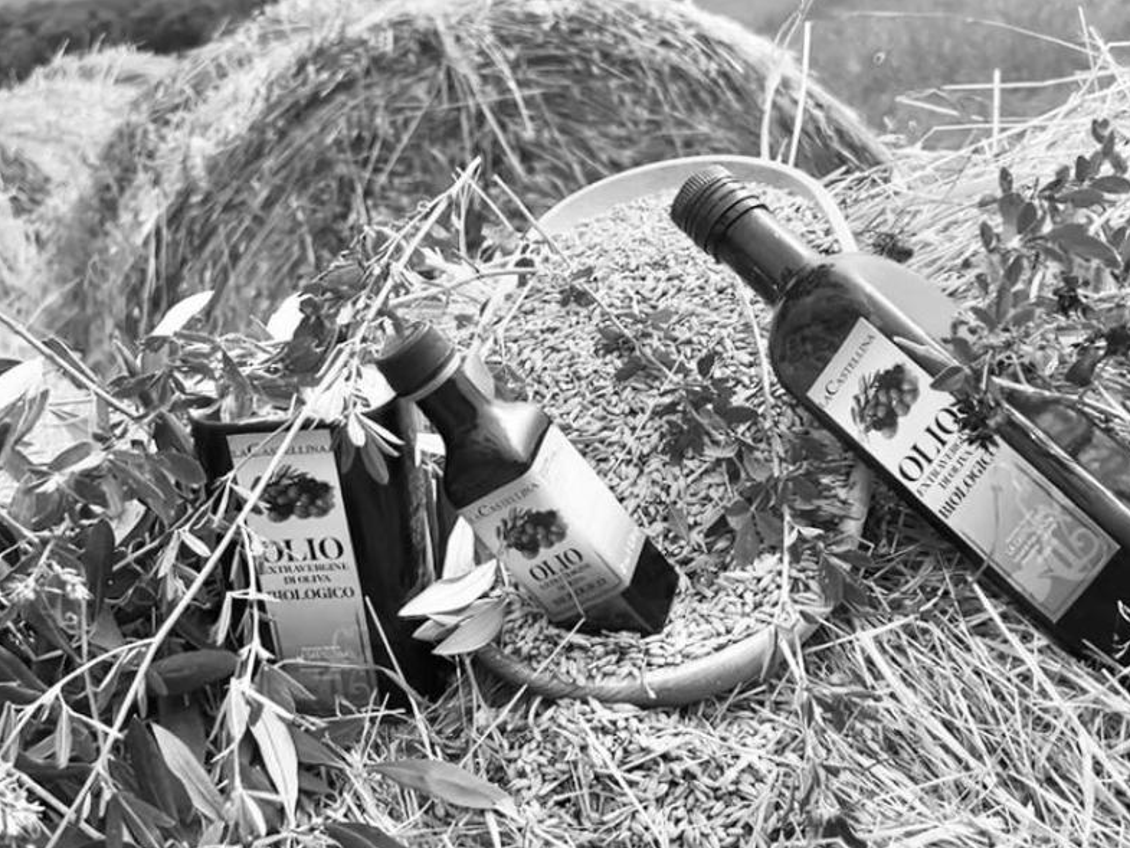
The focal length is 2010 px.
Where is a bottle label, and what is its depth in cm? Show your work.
Position in the image: (962, 471)
Opposite edges: (835, 356), (1086, 585)
Size in pixels = √((1086 - 835)² + (585 - 356)²) = 340 px
True size ≈ 13.8 cm
Depth = focal length × true size / size in pixels = 2010 × 13.8 / 340 = 81.6 cm
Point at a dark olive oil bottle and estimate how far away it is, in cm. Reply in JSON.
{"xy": [927, 435], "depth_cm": 81.6}
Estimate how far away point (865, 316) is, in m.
0.828
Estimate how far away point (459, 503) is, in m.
0.851
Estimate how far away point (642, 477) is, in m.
0.912
